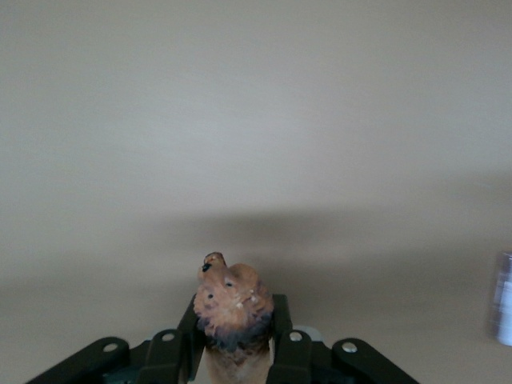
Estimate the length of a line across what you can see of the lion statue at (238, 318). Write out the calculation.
Actual span ≈ 3.1 cm
Edges: (198, 318), (271, 318)
Span in the image = 271 - 198 = 73 px
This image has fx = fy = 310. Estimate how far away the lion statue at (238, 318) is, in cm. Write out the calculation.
Depth = focal length · actual span / span in the image = 310 · 3.1 / 73 = 13.2 cm
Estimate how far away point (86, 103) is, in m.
0.270
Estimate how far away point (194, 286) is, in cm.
28.6
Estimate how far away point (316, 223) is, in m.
0.287
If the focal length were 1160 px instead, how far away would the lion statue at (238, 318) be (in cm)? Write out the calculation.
Depth = focal length · actual span / span in the image = 1160 · 3.1 / 73 = 49.3 cm
